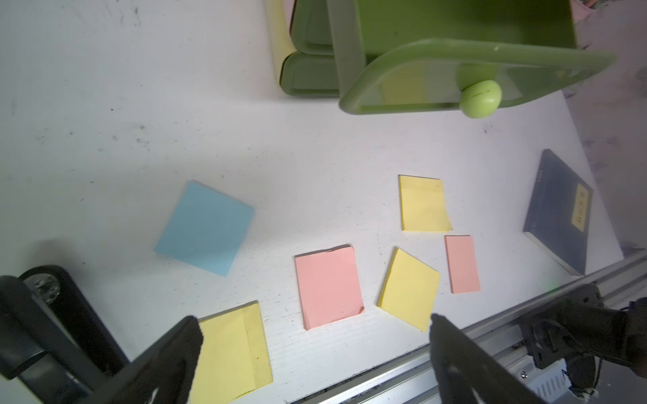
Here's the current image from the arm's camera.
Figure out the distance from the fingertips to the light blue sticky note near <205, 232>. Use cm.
20.0cm
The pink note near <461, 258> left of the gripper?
No
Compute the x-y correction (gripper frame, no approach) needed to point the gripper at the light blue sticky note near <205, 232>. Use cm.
Left: 12.6cm, down: 5.5cm
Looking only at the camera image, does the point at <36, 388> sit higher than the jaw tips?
No
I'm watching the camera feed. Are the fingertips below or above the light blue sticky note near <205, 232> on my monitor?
Below
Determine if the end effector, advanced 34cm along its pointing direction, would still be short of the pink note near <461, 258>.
No
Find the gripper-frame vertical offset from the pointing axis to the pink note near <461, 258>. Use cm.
Down: 14.2cm
